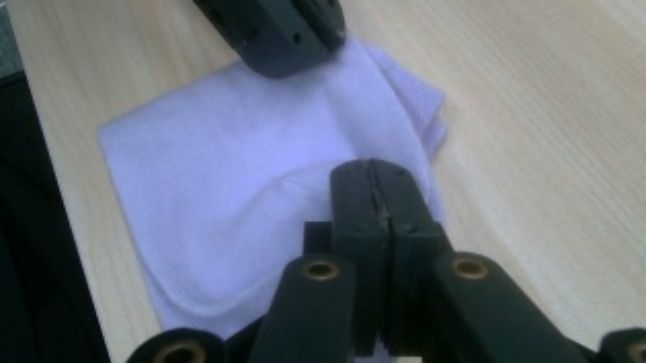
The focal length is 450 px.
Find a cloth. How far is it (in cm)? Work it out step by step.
Pixel: (224, 152)
Endpoints: (135, 242), (436, 111)
Size in the image = sqrt((436 - 135)**2 + (242 - 111)**2) = 328 px
Physical size ~ 9.9 cm
Distance from the camera = focal length * physical size / size in the image = 450 * 9.9 / 328 = 13.6 cm
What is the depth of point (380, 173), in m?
0.09
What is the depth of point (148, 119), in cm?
14.7
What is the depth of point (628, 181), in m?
0.13
